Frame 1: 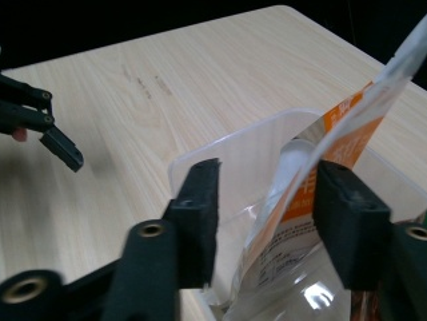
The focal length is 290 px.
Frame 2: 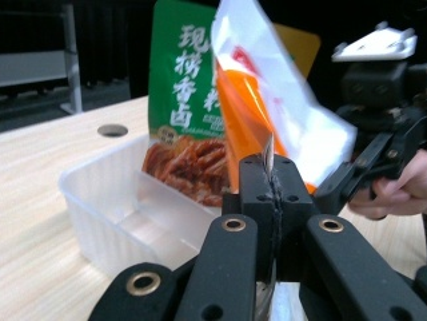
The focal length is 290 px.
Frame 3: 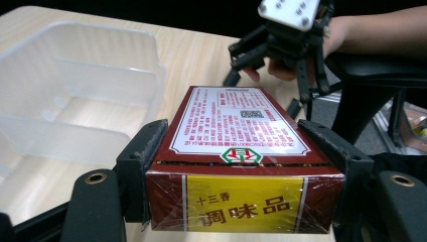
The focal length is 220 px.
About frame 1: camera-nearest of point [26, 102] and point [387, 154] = Point [26, 102].
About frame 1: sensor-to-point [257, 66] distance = 42.9 cm.
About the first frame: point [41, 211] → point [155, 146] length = 12.4 cm.
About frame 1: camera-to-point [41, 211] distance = 28.5 cm.
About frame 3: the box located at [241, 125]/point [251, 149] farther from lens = The box located at [241, 125].
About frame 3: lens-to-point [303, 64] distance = 25.4 cm.
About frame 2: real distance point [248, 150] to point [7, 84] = 189.7 cm.
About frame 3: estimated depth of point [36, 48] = 24.5 cm.
